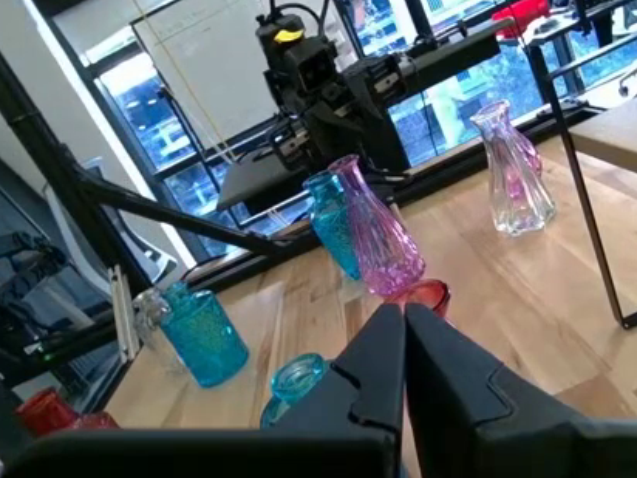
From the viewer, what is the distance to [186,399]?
541mm

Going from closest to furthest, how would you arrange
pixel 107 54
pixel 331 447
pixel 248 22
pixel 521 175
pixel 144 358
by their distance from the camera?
pixel 331 447 < pixel 521 175 < pixel 144 358 < pixel 248 22 < pixel 107 54

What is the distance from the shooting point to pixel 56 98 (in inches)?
135.89

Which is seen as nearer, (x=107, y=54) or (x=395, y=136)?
(x=395, y=136)

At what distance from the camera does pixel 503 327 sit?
0.393 m

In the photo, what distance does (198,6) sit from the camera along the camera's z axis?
313.7 cm

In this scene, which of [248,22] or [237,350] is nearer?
[237,350]

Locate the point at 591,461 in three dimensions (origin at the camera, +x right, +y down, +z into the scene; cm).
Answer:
(2.0, 1.7, 3.6)

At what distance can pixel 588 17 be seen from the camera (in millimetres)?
2066

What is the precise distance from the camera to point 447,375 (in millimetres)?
71

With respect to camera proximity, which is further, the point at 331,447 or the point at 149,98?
the point at 149,98

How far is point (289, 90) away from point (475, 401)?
2.114 feet

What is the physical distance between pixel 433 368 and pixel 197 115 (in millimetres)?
3505

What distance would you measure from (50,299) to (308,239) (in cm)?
205.4

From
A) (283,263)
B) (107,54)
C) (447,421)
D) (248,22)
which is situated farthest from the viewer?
(107,54)

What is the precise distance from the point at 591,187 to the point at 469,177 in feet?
0.762

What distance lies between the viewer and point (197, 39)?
3.202 meters

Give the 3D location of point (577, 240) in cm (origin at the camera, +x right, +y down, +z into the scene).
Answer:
(24.1, 0.2, 44.9)

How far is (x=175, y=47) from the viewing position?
3239 millimetres

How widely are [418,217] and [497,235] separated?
0.554 feet

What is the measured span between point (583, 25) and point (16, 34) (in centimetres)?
333.8

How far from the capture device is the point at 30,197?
3.454 m

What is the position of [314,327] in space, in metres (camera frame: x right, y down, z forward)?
(-0.003, 0.096, 0.549)
